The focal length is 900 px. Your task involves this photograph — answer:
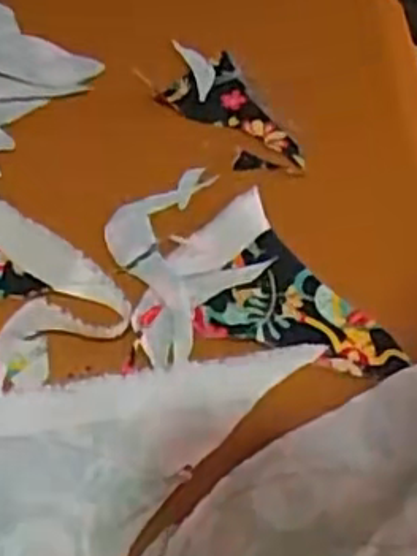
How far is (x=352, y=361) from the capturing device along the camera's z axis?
375 millimetres

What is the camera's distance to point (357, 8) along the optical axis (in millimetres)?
614

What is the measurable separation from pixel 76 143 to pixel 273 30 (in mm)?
219

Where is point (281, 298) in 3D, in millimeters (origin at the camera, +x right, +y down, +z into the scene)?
(31, 9, 391)

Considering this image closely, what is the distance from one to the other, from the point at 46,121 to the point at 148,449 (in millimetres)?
185

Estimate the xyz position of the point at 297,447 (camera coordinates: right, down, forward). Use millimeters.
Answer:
(34, 66, 349)

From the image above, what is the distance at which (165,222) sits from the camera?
16.22 inches

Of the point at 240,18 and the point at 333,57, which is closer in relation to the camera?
the point at 240,18

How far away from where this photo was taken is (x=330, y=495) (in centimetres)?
33.9

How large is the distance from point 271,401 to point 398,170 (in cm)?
45.1

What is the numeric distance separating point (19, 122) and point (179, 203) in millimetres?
92

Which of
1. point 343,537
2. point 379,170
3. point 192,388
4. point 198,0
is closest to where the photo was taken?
point 343,537

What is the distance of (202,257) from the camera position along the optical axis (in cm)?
40.2

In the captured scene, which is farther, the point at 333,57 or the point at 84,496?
the point at 333,57

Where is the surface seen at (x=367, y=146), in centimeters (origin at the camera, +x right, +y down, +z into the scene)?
(12.4, -10.3, 74.0)

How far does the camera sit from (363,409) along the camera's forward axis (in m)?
0.361

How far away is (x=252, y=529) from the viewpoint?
12.98 inches

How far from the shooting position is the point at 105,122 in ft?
1.469

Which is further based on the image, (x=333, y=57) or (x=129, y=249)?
(x=333, y=57)

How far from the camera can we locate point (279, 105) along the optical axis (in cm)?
67.9

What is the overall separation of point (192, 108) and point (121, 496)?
0.693 feet

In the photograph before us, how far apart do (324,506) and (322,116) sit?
422 millimetres

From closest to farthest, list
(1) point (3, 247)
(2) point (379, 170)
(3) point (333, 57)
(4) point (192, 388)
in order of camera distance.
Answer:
(4) point (192, 388) < (1) point (3, 247) < (3) point (333, 57) < (2) point (379, 170)
